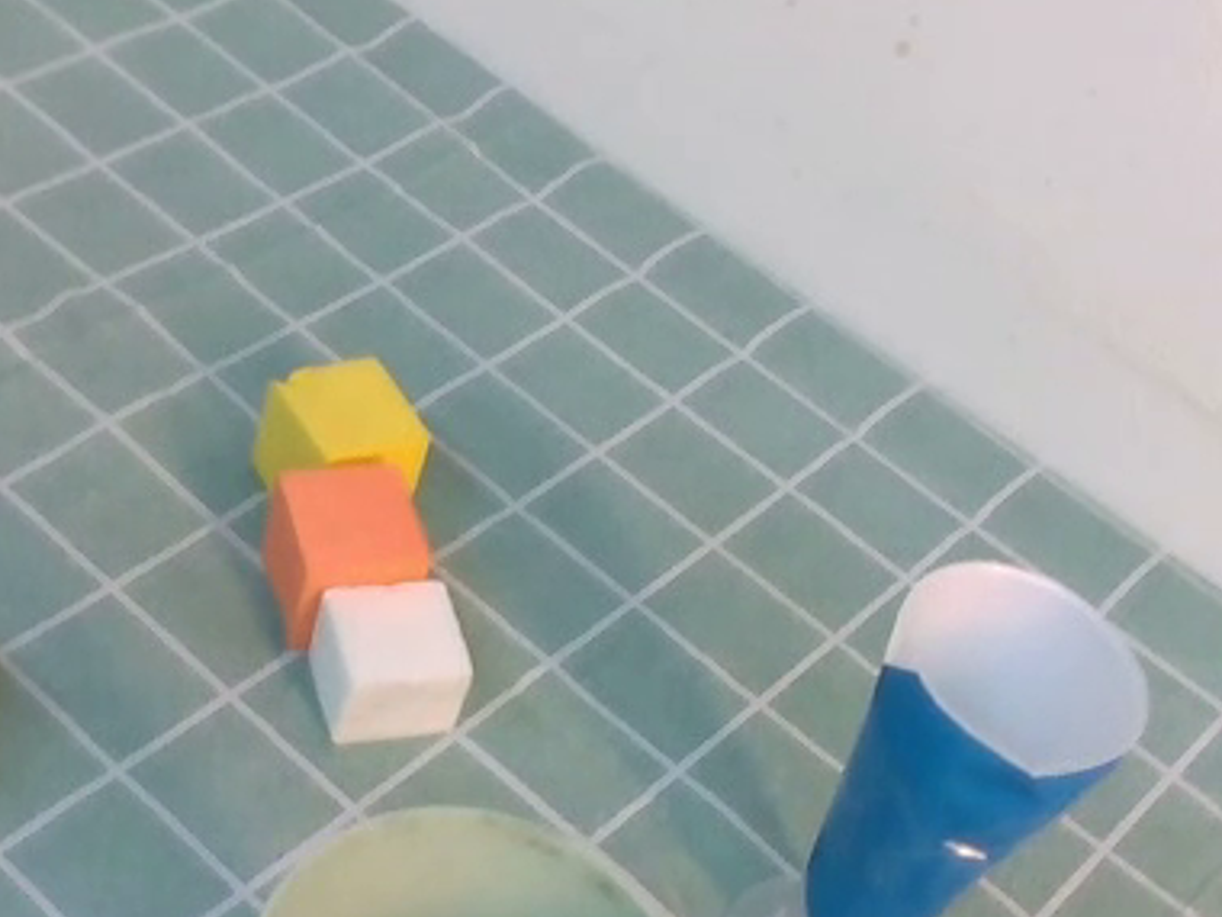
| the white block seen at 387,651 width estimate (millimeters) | 42 |
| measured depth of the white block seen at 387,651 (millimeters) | 514 |
